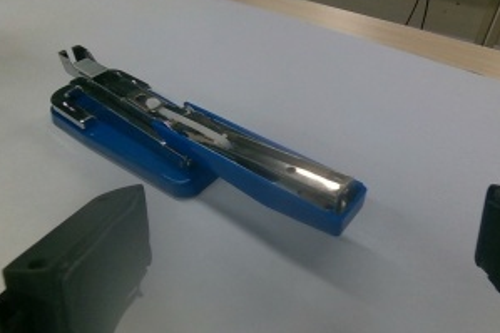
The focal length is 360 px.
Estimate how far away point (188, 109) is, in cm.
19.8
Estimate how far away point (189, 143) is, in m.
0.18
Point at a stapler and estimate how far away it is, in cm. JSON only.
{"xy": [201, 146], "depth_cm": 17.6}
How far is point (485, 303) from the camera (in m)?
0.15
